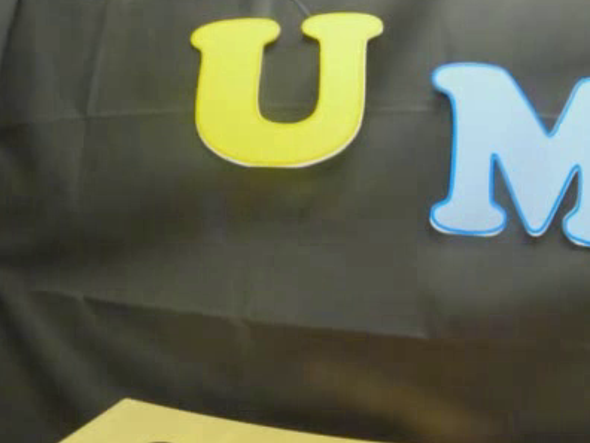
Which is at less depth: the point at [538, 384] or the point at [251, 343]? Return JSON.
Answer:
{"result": "point at [538, 384]"}
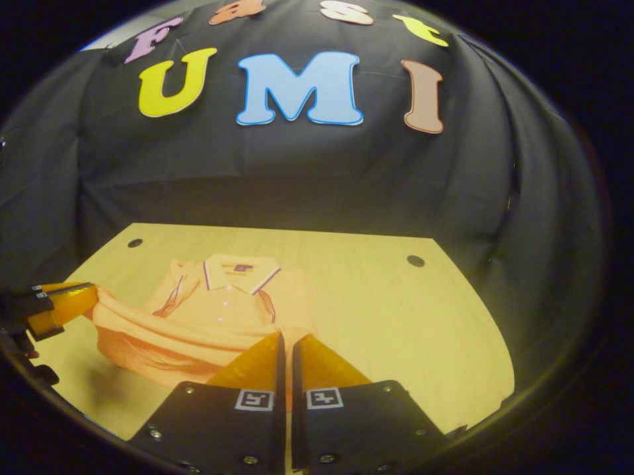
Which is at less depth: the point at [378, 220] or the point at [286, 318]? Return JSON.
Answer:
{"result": "point at [286, 318]"}
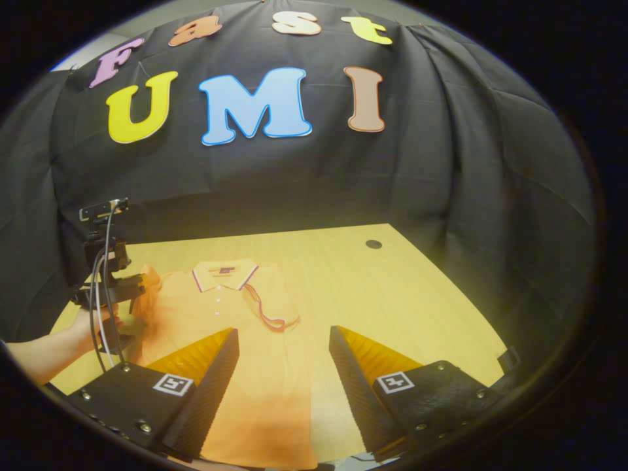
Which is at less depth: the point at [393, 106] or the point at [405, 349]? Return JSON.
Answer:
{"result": "point at [405, 349]"}
